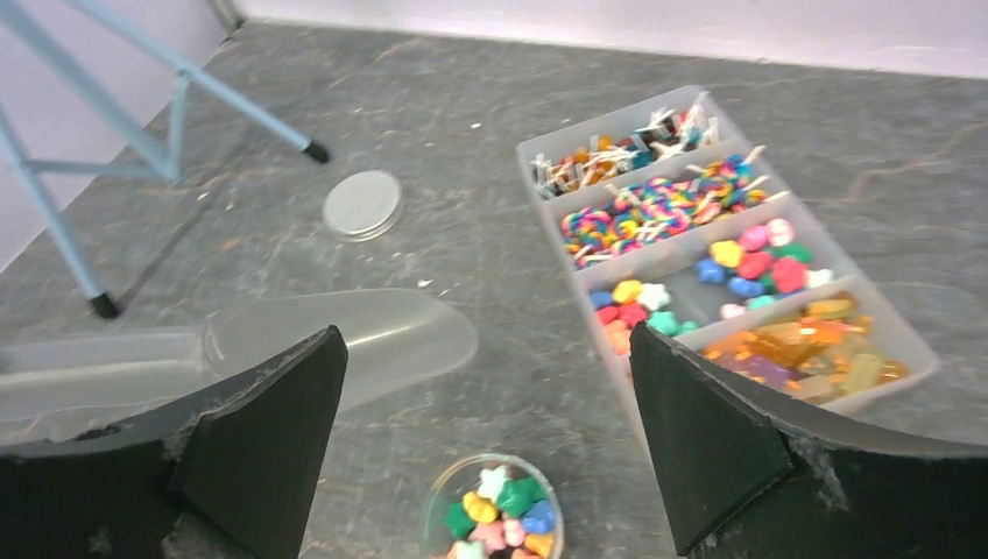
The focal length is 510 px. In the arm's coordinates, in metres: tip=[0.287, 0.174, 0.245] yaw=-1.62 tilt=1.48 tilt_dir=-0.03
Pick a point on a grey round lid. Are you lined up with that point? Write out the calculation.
Grey round lid: pixel (361, 209)
Going straight down, the gripper lands at: (546, 479)
Error right in the image ≈ -0.171 m
Error up in the image ≈ 0.269 m
Image right, in the arm's axes = (cos(yaw), sin(yaw)) = (cos(-1.62), sin(-1.62)) = (-0.049, -0.999)
Image up, in the arm's axes = (-sin(yaw), cos(yaw)) = (0.999, -0.049)
Move = error right * image right + error up * image up = -0.171 * (-0.049, -0.999) + 0.269 * (0.999, -0.049) = (0.277, 0.158) m
New position = tip + move = (0.287, 0.174) + (0.277, 0.158) = (0.564, 0.332) m
Distance to move = sqrt(0.277^2 + 0.158^2) = 0.319 m
Lined up (within 0.02 m)? 0.319 >= 0.02, so no
